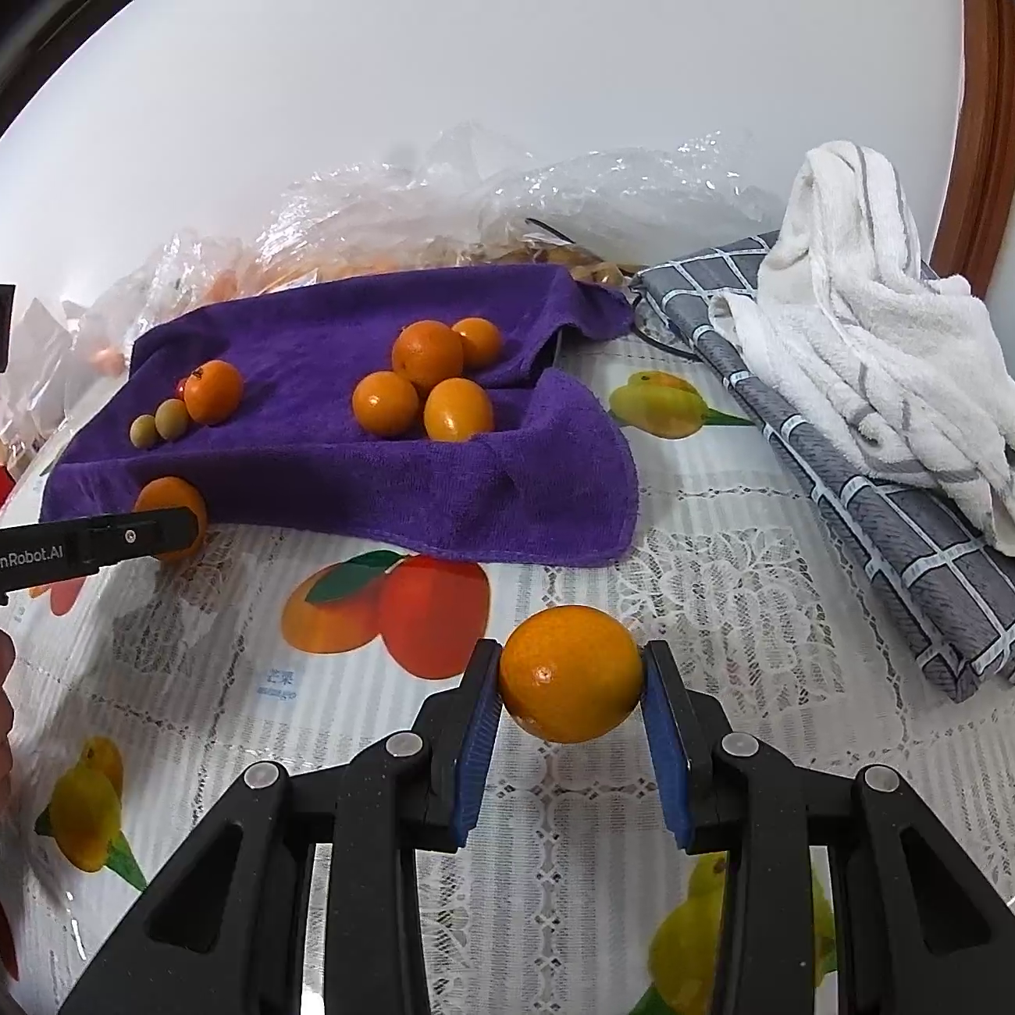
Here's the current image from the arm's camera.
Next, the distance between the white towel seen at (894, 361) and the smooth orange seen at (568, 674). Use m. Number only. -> 0.193
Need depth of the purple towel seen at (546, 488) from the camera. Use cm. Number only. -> 16.7
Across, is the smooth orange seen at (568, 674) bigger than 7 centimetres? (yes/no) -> no
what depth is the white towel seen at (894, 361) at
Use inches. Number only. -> 6.7
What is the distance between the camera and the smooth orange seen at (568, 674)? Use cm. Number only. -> 10.2
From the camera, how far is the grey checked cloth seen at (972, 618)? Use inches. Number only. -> 5.0
